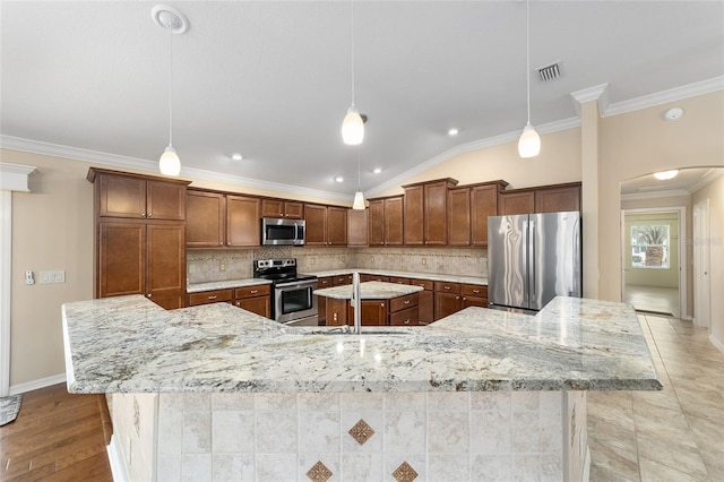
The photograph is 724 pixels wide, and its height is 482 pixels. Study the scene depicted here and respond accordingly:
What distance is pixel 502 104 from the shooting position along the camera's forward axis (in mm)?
3217

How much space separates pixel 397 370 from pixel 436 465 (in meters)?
0.38

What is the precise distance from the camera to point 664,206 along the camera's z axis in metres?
5.75

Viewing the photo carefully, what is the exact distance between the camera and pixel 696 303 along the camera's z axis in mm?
4988

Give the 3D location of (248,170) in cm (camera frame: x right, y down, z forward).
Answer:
(-172, -107, 448)

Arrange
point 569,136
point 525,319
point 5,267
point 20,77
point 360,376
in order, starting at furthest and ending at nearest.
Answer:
point 569,136 > point 5,267 > point 20,77 > point 525,319 > point 360,376

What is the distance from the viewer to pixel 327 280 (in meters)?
5.14

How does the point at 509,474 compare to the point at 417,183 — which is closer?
the point at 509,474

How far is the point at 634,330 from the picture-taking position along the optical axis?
1225 mm

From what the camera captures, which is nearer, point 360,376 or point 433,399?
point 360,376

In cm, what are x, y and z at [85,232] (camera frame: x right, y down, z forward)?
(-309, -9, 331)

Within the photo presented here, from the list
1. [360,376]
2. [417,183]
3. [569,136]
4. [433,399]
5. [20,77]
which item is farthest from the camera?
[417,183]

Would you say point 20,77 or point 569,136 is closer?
point 20,77

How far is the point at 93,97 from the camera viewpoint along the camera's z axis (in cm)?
250

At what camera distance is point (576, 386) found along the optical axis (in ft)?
2.42

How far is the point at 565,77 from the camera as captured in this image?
268cm

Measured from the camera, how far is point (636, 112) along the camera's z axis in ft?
10.1

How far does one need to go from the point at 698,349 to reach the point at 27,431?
715cm

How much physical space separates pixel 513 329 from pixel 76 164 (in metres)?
4.49

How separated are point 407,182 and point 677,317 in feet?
18.2

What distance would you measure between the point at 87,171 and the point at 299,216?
2.70m

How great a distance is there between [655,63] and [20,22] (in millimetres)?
4551

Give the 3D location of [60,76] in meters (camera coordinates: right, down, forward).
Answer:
(-2.26, -1.23, 2.21)
